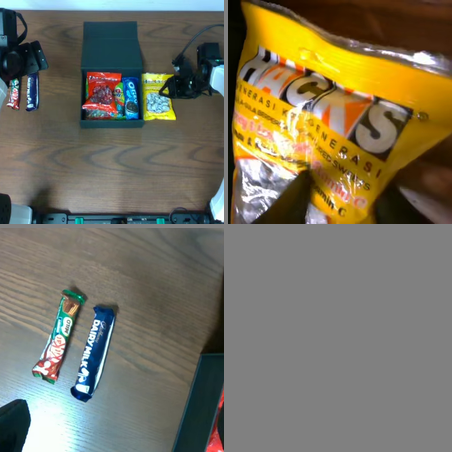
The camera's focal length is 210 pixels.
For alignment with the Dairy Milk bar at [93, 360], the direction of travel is left.
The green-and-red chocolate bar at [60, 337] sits 23 cm from the gripper's fingertips.
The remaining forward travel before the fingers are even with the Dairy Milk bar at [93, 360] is 19 cm.
